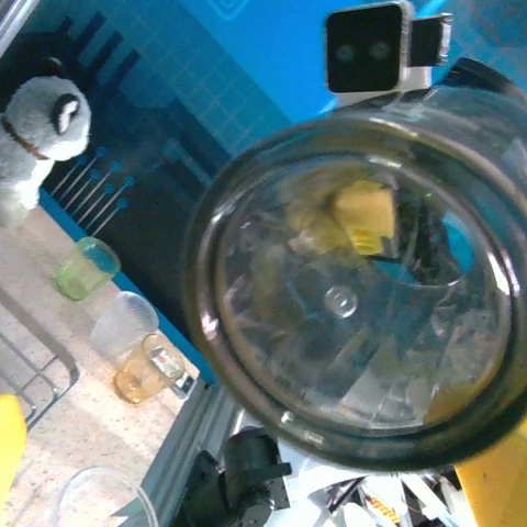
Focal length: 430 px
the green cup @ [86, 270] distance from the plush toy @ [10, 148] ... 19.6 centimeters
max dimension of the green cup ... 9.9 centimeters
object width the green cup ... 6.3 centimeters
